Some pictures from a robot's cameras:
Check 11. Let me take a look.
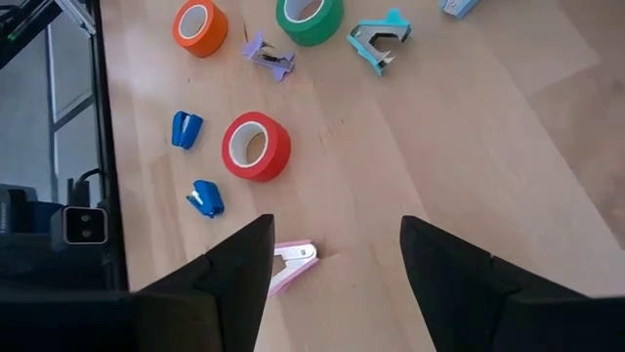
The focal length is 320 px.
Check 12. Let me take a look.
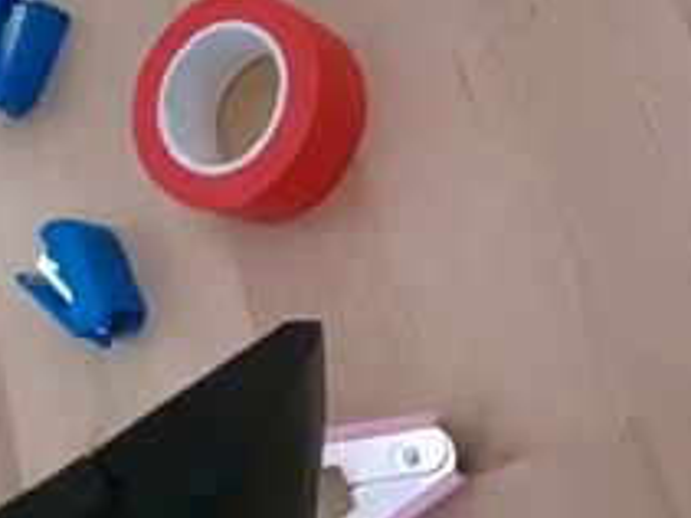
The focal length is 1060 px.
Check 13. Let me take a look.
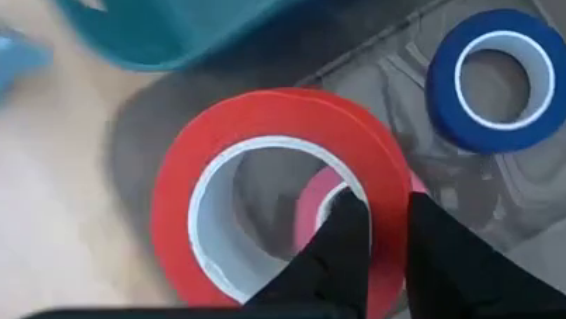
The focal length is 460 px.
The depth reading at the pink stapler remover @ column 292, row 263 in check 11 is 26 cm.
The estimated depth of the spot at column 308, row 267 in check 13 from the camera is 7 cm.
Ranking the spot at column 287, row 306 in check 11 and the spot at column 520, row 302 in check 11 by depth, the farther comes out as the spot at column 287, row 306 in check 11.
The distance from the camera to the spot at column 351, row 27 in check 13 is 22 cm.
